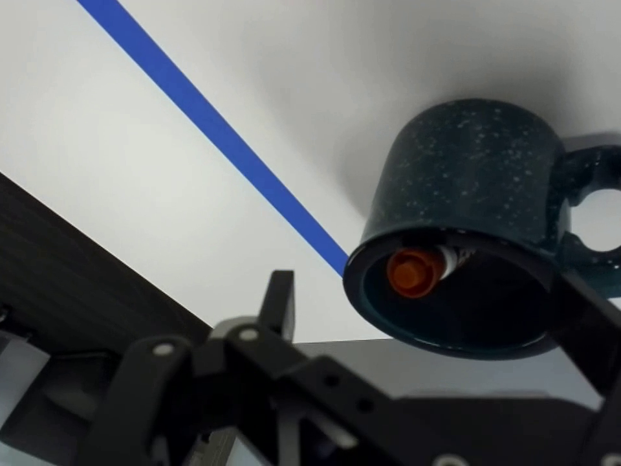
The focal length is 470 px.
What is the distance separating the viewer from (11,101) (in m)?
0.357

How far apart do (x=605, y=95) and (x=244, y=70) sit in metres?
0.179

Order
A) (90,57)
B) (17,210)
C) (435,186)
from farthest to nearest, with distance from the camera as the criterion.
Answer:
(17,210) > (90,57) > (435,186)

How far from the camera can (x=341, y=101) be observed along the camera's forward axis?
0.257 m

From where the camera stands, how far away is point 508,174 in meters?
0.190

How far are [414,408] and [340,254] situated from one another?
0.280 meters

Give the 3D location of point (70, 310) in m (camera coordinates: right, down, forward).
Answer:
(-1.569, 0.508, 3.183)

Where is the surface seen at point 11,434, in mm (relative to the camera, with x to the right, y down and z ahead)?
(-2038, 1377, 3327)

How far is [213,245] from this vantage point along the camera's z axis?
0.425 m

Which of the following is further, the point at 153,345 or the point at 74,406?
the point at 74,406

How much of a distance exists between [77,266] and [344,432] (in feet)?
9.488

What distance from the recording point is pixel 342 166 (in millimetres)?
295

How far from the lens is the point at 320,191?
320 mm

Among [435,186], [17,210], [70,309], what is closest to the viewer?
[435,186]

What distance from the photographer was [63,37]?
290 mm

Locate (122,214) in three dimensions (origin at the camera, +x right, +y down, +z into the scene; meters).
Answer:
(-0.168, -0.017, 0.432)

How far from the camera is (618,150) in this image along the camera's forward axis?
0.678 feet

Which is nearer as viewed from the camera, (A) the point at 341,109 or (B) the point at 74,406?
(A) the point at 341,109

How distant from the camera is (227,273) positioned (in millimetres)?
457

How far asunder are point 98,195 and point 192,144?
14.1 centimetres

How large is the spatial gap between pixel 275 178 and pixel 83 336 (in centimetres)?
363.3

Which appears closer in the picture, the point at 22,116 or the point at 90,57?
the point at 90,57
